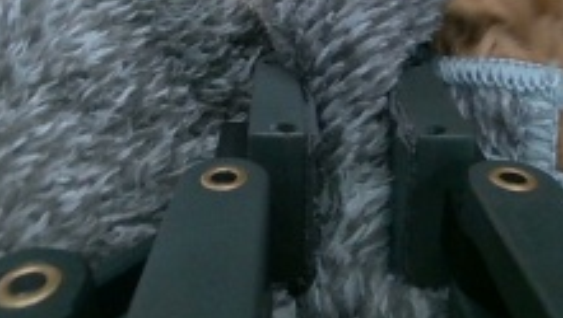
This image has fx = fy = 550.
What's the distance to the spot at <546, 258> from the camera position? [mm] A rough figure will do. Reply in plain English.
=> From where the picture was taken, the spot at <546, 258> is about 61 mm away.
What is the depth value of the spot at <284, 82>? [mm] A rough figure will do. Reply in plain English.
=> The spot at <284, 82> is at a depth of 98 mm.
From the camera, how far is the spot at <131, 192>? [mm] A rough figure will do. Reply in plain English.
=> The estimated depth of the spot at <131, 192> from the camera is 103 mm.
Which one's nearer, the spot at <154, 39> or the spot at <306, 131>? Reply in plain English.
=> From the camera's viewpoint, the closer of the spot at <154, 39> and the spot at <306, 131> is the spot at <306, 131>.
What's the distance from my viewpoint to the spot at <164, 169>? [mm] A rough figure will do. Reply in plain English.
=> Along the camera's viewing axis, the spot at <164, 169> is 106 mm out.
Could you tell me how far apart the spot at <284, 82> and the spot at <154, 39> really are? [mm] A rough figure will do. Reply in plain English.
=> The straight-line distance between the spot at <284, 82> and the spot at <154, 39> is 33 mm.
